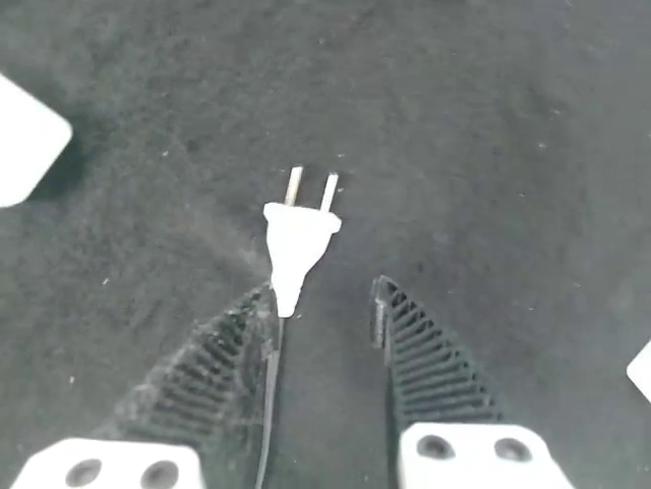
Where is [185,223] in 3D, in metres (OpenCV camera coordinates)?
(-0.044, -0.005, 0.153)

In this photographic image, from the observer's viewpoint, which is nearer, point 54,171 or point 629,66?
point 54,171

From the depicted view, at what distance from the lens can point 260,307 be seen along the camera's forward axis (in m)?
0.118

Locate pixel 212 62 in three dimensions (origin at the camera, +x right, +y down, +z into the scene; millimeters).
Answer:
(-34, -55, 147)

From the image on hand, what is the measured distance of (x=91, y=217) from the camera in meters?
0.145

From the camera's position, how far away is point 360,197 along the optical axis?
167 mm

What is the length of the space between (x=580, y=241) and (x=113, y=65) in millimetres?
189

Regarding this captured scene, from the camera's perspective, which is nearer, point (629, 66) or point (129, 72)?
point (129, 72)

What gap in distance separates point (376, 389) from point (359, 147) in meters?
0.094

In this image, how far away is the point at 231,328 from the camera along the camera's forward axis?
10.9cm

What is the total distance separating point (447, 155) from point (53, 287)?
14.2 cm

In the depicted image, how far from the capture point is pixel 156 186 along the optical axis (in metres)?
0.149

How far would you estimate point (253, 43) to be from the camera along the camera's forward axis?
14.9 centimetres

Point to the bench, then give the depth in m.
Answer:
[488, 122], 0.175 m

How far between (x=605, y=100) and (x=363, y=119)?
104mm

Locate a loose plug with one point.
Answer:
(298,239)

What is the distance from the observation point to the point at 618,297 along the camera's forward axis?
0.206 m

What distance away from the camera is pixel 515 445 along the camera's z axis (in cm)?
7.6

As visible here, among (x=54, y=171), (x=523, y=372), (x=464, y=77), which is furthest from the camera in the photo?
(x=523, y=372)
